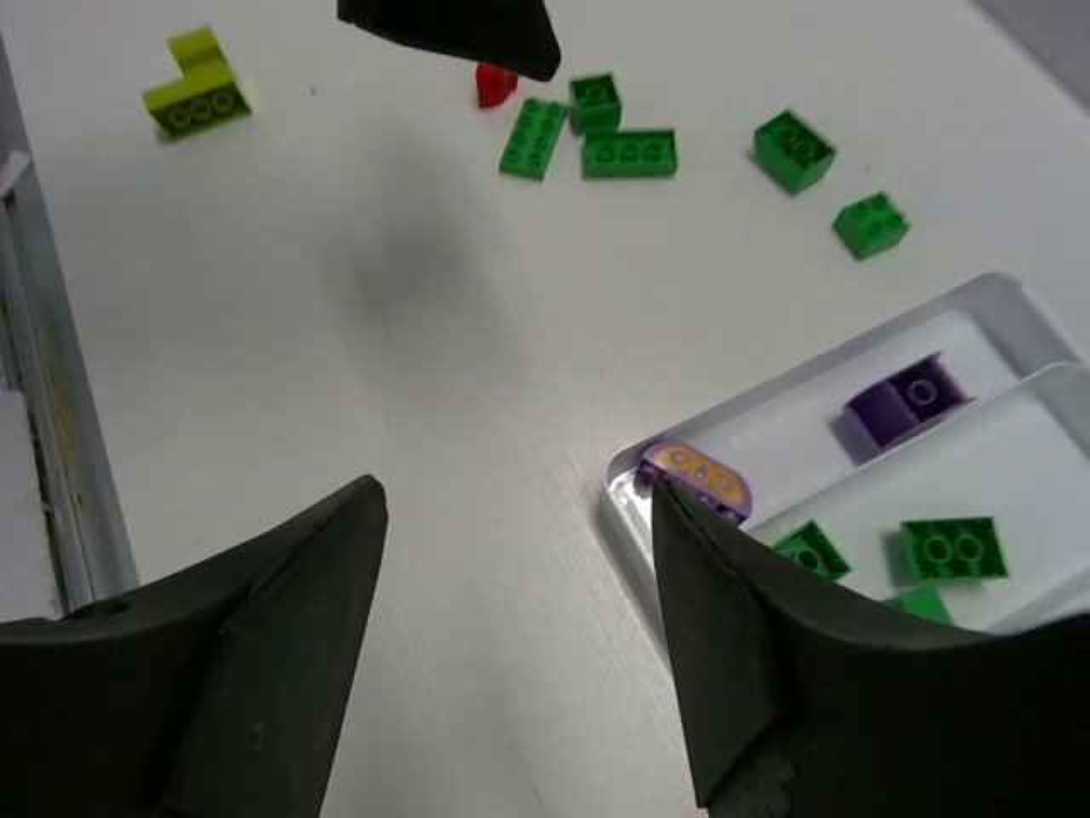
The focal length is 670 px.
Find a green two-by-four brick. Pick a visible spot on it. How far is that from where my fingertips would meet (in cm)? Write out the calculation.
Where the fingertips would meet: pixel (517, 493), depth: about 14.9 cm
Green two-by-four brick: pixel (792, 152), depth: about 44.2 cm
Ahead = object depth - fingertip depth = 44.2 - 14.9 = 29.3 cm
Right of the fingertips: about 17.1 cm
Down from the fingertips: about -19.4 cm
Distance = sqrt(ahead^2 + right^2 + down^2) = sqrt(29.3^2 + 17.1^2 + (-19.4)^2) = 39.1 cm
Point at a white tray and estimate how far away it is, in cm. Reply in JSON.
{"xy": [780, 433], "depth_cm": 39.0}
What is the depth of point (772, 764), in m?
0.074
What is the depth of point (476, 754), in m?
0.336
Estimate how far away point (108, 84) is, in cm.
51.4
